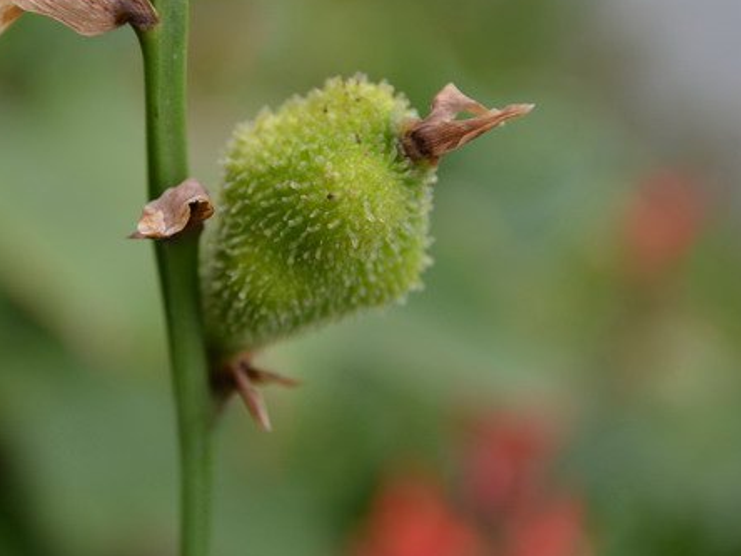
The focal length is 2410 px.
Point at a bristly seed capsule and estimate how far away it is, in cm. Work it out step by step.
Pixel: (327, 211)
Edge pixels: (207, 339), (446, 87)
Size in the image = √((446 − 207)² + (339 − 87)²) = 347 px
True size ≈ 2.5 cm
Distance from the camera = focal length × true size / size in the image = 2410 × 2.5 / 347 = 17.4 cm
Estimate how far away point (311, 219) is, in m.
0.171
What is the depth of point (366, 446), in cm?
50.4
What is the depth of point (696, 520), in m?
0.489
